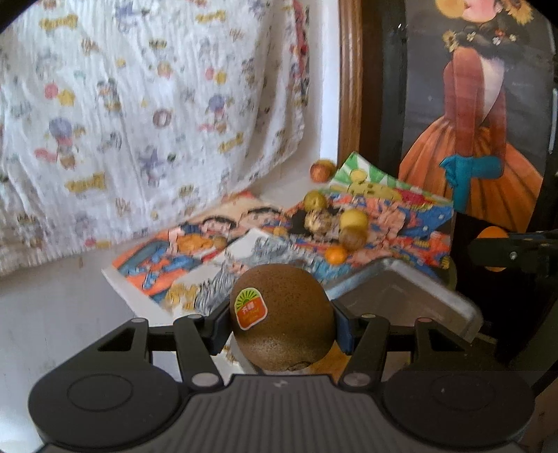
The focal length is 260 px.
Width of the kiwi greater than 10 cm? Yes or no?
No
